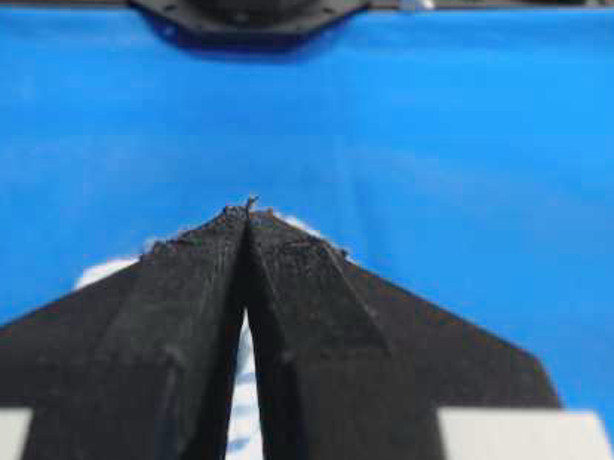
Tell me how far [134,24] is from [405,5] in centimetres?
22.7

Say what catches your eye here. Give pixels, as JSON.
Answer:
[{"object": "towel", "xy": [245, 442]}]

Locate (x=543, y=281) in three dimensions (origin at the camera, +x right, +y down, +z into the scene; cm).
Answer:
(13.3, 2.9, 54.7)

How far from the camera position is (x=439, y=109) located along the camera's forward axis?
2.300 ft

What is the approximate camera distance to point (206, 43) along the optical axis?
75.2 centimetres

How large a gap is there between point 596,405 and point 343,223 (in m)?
0.185

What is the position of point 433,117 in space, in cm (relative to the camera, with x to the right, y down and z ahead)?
(9.2, -8.1, 69.1)

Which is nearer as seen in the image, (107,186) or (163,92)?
(107,186)

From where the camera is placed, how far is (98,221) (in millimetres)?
567

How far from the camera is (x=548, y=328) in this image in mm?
514

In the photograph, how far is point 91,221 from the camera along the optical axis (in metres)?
0.567

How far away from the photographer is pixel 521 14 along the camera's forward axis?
0.790m

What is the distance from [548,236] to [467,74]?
0.665ft

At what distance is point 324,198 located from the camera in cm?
60.1

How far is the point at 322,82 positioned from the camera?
28.50 inches

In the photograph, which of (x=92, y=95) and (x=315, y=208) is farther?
(x=92, y=95)

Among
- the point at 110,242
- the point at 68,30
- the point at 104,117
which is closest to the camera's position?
the point at 110,242

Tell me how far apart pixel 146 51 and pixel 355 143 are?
0.207 metres
